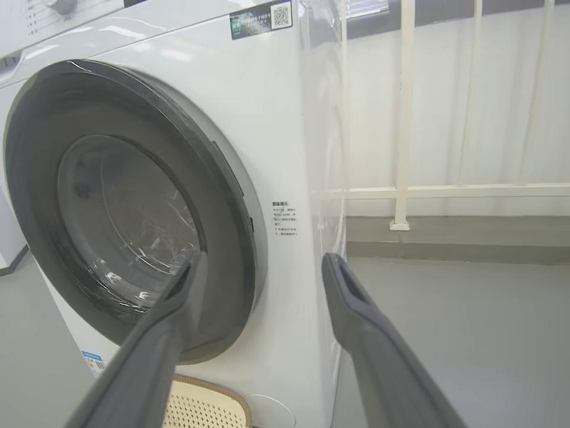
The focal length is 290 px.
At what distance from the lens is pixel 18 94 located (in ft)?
1.192

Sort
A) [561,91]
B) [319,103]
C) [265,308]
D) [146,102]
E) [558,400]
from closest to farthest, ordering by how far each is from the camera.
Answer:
[146,102]
[319,103]
[265,308]
[558,400]
[561,91]

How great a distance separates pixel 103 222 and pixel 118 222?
0.110 feet

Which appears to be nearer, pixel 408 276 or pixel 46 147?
pixel 46 147

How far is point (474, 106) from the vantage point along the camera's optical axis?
0.976 meters

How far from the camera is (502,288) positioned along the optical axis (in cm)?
89.2

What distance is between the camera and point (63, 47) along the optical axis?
355 mm

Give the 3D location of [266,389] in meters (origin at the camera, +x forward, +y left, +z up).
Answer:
(0.492, 0.032, -0.300)

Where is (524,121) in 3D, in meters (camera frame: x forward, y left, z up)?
(0.961, -0.752, 0.291)

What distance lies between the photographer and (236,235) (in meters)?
0.339

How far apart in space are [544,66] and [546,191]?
383 mm

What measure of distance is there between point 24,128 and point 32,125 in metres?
0.019

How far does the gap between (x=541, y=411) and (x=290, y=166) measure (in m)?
0.674

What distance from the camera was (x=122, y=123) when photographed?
342mm

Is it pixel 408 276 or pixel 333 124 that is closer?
pixel 333 124

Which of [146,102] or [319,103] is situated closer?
[146,102]

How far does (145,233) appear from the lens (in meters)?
0.517

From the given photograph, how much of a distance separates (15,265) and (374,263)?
5.806 ft

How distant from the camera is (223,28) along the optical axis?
299 mm

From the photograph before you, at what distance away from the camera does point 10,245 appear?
4.531ft

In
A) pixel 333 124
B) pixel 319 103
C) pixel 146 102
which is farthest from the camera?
pixel 333 124

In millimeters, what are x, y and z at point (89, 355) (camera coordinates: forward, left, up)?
(628, 459, -335)

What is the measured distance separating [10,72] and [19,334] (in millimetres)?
935
